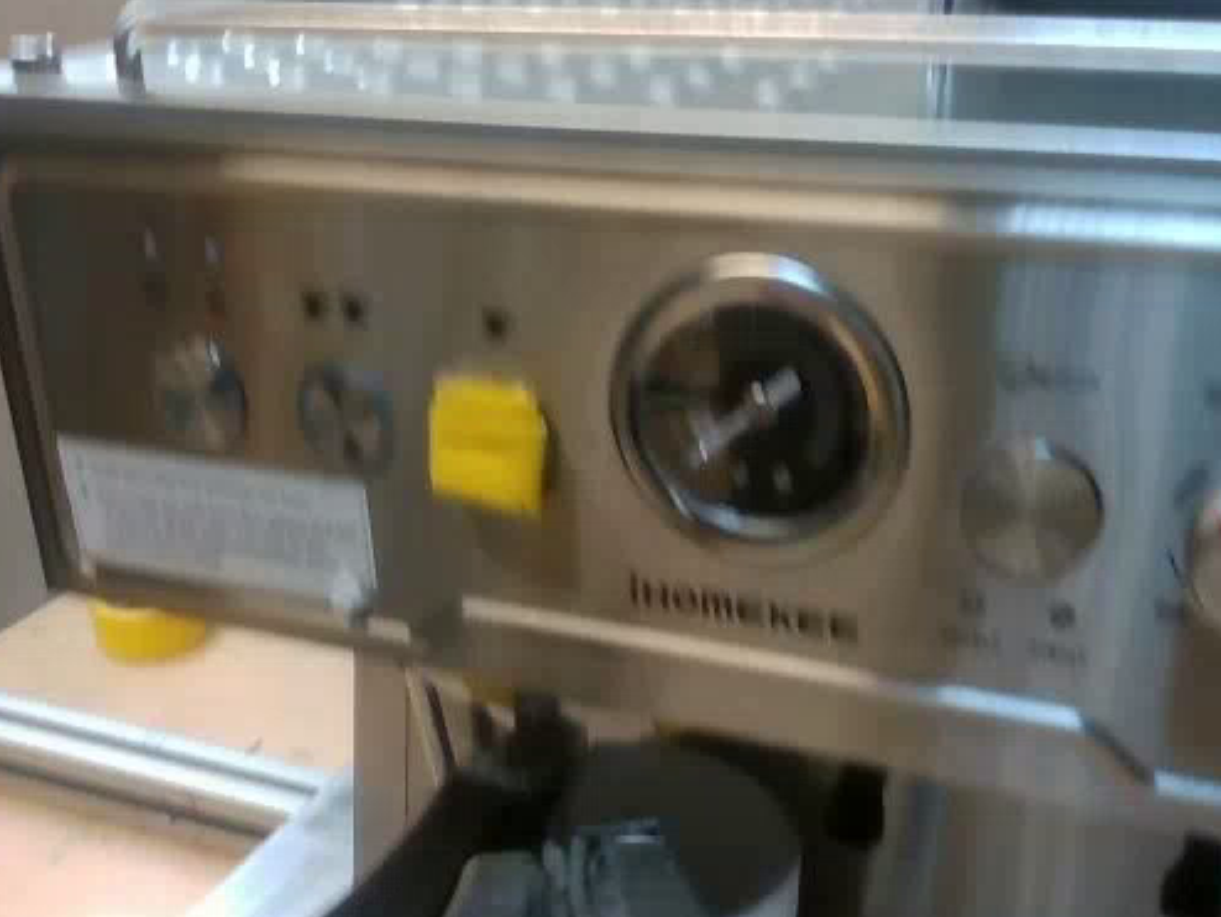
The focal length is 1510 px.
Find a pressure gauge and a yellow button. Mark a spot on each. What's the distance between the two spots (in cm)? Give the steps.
Pressure gauge: pixel (760, 401), depth ≈ 23.4 cm
Yellow button: pixel (485, 421), depth ≈ 25.1 cm
Offset in the image plane ≈ 4.3 cm
Depth offset = 25.1 - 23.4 = 1.7 cm
Straight-line distance = √(offset in the image plane² + depth offset²) = √(4.3² + 1.7²) = 4.6 cm
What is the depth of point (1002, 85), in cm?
23.0
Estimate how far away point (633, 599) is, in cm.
25.9
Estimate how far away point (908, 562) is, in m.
0.24
